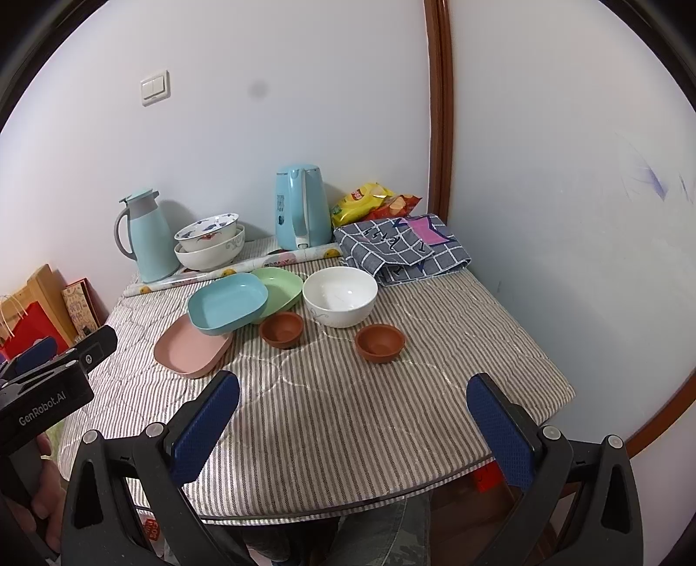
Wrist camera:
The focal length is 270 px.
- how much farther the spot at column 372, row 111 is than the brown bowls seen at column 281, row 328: 20 cm
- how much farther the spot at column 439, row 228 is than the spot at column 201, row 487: 39 cm
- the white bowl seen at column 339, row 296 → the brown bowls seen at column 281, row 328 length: 12 cm
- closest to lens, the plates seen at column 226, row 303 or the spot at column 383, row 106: the plates seen at column 226, row 303
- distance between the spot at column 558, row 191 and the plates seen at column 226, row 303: 67 cm
